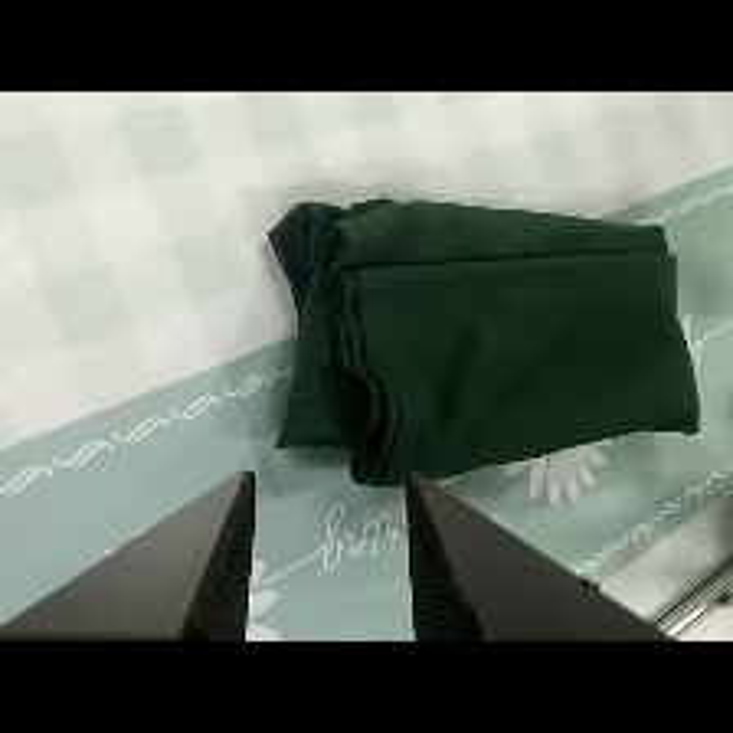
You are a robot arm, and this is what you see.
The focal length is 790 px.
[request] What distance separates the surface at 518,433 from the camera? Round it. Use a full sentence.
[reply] The range from the camera to the surface at 518,433 is 49 centimetres.
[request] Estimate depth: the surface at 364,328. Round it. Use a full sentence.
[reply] The camera is separated from the surface at 364,328 by 45 centimetres.
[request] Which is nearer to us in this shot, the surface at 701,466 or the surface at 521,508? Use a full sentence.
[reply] Looking at the surface at 701,466 and the surface at 521,508, what sits nearer the lens is the surface at 521,508.
